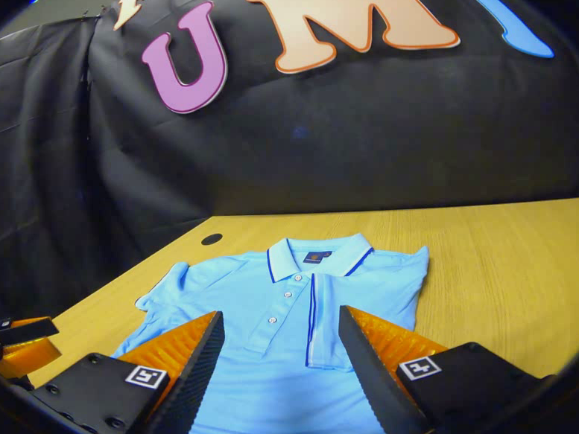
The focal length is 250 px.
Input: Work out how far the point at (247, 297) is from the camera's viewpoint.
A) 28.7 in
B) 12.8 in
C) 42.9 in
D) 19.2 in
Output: B
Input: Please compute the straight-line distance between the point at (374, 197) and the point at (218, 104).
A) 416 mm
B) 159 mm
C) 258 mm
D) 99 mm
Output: A
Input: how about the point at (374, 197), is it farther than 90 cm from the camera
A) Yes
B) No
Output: B
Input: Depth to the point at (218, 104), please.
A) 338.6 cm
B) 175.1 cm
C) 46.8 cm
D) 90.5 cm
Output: C
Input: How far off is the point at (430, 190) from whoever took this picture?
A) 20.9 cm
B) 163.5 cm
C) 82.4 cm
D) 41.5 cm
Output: D
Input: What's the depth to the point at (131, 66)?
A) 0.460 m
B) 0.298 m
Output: A
